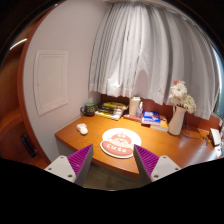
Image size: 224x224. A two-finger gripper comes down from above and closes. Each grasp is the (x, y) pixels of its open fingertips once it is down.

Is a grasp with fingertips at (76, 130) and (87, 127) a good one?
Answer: Yes

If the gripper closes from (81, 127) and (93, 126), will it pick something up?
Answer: No

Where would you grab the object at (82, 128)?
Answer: [[76, 131], [88, 129]]

